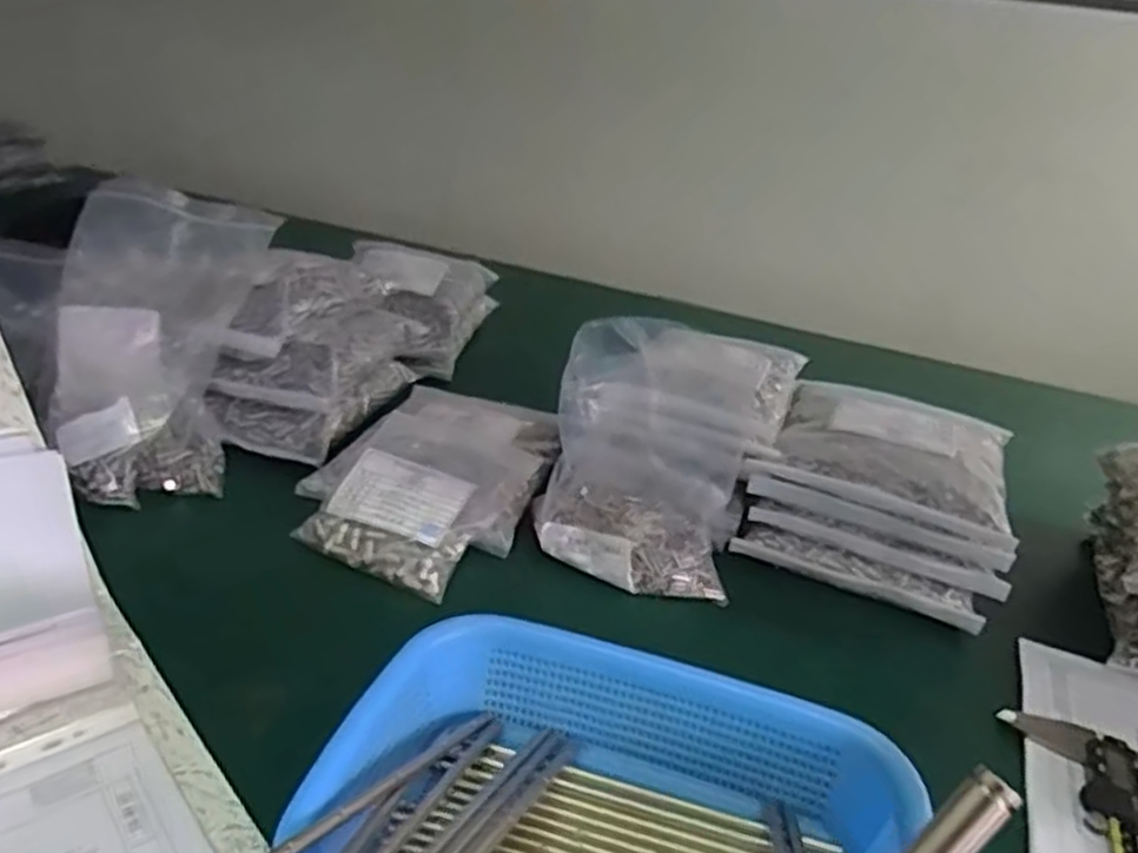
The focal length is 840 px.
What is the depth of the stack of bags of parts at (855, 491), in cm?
71.4
